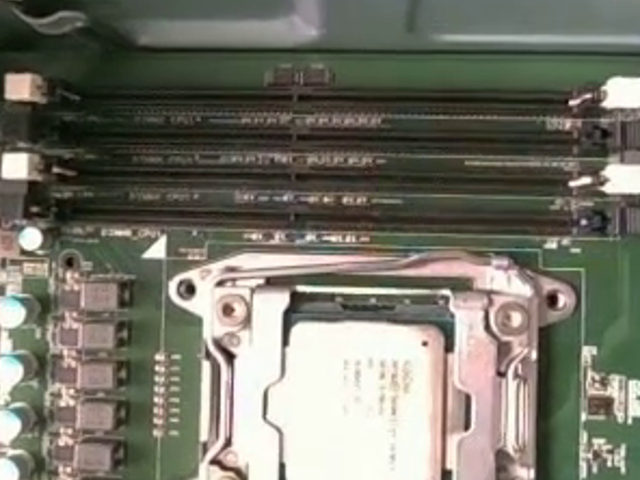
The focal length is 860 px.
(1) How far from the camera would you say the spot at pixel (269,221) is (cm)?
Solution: 22
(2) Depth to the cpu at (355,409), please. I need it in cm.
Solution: 21
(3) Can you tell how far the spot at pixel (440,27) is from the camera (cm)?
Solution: 21
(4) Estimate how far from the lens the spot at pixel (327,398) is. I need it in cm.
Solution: 21
